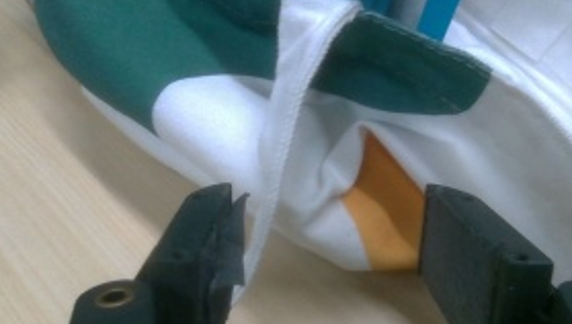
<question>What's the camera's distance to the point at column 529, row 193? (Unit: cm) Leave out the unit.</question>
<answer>12.5</answer>
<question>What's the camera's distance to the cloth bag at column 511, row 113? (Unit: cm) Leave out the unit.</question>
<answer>12.2</answer>
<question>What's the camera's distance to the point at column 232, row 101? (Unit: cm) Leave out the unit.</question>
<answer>15.7</answer>
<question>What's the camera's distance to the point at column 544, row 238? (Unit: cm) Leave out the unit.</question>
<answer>11.8</answer>
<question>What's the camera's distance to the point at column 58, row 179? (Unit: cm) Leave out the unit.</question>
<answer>20.8</answer>
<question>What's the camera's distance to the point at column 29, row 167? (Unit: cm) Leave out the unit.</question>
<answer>21.2</answer>
